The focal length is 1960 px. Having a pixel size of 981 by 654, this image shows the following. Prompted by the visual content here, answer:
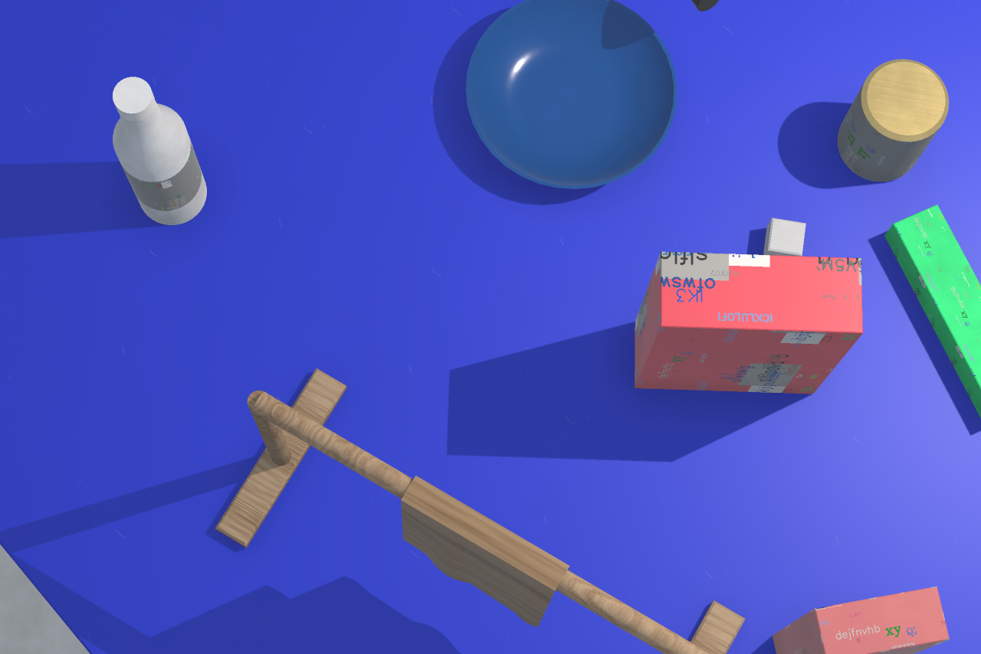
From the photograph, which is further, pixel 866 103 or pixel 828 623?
pixel 866 103

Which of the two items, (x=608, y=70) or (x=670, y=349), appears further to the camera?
(x=608, y=70)

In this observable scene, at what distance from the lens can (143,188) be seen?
1.622m

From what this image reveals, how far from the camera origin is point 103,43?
175.3 cm

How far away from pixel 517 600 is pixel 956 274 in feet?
1.592

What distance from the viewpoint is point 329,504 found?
1652 millimetres

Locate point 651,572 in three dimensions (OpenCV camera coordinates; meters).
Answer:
(0.135, 0.206, 1.643)

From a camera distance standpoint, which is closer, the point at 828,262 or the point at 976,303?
the point at 828,262

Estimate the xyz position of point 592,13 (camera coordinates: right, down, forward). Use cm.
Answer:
(9.0, -28.0, 174.7)

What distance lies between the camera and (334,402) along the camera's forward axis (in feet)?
5.457

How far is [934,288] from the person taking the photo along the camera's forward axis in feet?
5.497

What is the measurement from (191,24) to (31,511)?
1.503 ft

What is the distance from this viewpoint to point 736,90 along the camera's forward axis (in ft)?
5.762

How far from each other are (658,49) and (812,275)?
326mm

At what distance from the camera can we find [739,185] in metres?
1.733

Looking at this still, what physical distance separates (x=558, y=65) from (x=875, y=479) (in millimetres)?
460

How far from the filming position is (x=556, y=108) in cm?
174.3

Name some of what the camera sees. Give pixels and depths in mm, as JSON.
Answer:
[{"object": "bowl", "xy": [571, 91], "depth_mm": 1748}, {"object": "bottle", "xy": [156, 155], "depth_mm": 1563}]
